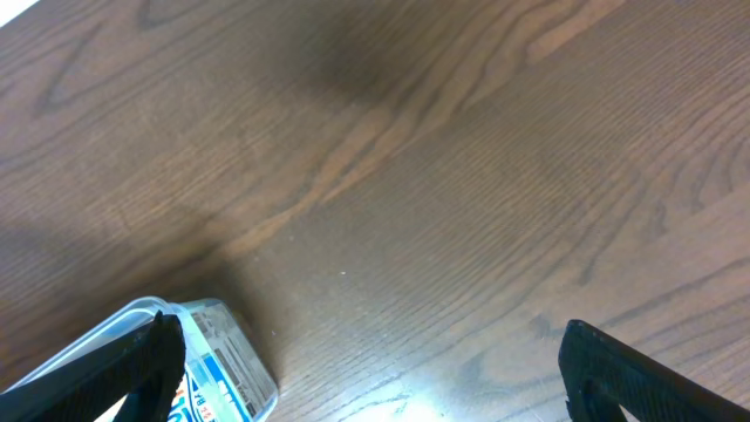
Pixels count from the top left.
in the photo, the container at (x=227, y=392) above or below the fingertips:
below
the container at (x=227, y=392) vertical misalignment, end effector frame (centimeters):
16.2 down
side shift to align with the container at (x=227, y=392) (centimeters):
10.4 left
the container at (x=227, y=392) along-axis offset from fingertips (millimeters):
121
